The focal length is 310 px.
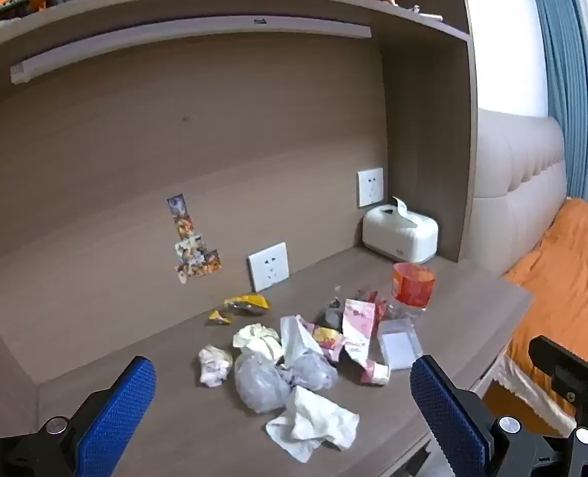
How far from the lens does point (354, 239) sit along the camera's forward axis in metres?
0.756

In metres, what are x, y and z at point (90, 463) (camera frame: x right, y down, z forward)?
(-0.053, 0.057, 0.052)

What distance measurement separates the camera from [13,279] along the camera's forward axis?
0.348 meters

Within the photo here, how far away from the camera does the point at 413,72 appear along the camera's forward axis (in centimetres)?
57.7

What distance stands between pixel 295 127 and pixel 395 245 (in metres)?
0.328

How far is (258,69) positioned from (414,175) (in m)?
0.419

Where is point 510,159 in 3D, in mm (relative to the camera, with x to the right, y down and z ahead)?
(703, -279, 813)

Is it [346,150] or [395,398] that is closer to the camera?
[395,398]

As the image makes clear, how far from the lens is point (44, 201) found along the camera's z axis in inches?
14.02

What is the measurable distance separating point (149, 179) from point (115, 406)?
0.442 metres

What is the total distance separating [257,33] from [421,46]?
1.116 ft

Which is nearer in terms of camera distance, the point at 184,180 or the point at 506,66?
the point at 184,180

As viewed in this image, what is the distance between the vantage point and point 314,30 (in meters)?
0.361

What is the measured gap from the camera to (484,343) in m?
0.428

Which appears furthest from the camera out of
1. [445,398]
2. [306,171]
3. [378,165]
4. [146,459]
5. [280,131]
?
[378,165]

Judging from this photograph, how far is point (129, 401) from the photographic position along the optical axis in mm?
79

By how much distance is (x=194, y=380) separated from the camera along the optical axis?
1.403ft

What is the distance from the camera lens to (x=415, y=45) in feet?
1.772

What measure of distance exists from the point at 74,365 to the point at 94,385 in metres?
0.076

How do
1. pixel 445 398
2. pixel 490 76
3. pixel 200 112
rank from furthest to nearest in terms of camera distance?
pixel 490 76 → pixel 200 112 → pixel 445 398

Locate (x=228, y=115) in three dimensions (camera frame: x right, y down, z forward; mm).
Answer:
(-106, -210, 490)

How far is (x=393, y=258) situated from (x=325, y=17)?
1.692ft
